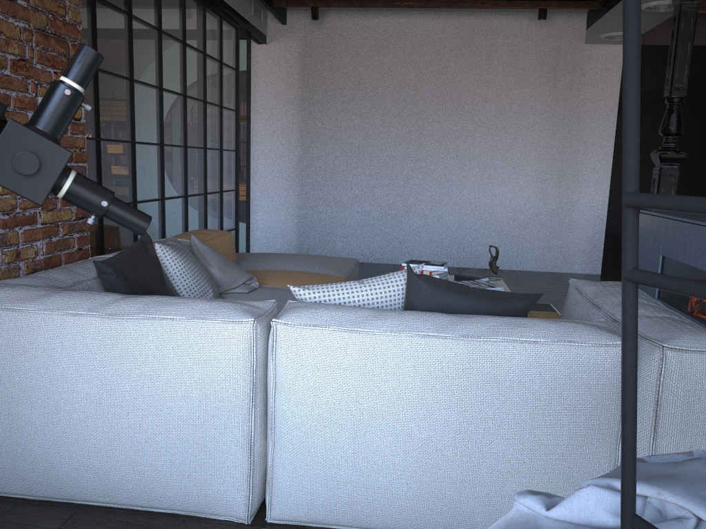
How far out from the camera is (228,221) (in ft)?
19.0

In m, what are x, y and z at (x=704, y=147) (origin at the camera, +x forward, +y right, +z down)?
(7.70, 4.43, -1.53)

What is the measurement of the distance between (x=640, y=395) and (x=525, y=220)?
17.0 ft

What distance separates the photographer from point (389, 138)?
6.73 metres

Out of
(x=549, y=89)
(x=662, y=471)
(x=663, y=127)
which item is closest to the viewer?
(x=662, y=471)

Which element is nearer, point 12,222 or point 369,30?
point 12,222

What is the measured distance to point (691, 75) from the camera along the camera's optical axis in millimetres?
8114

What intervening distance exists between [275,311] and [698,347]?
123 cm

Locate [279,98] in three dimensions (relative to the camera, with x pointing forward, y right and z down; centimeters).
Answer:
(679, -82, -189)

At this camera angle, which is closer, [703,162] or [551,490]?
[551,490]

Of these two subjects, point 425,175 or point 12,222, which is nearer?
point 12,222

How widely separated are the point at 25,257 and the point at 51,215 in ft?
0.80

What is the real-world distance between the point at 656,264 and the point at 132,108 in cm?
358

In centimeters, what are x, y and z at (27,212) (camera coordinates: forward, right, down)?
(250, -133, -23)

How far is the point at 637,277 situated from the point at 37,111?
489 mm

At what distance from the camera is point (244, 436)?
1.84 metres

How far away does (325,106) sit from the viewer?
6.75 meters

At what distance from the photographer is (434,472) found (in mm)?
1734

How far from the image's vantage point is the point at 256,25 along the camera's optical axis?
626 centimetres

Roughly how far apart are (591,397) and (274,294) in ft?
6.04

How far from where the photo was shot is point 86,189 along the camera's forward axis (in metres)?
0.52

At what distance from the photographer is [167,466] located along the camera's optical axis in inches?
72.3

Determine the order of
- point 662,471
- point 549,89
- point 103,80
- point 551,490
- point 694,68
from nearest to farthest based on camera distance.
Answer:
point 662,471 → point 551,490 → point 103,80 → point 549,89 → point 694,68
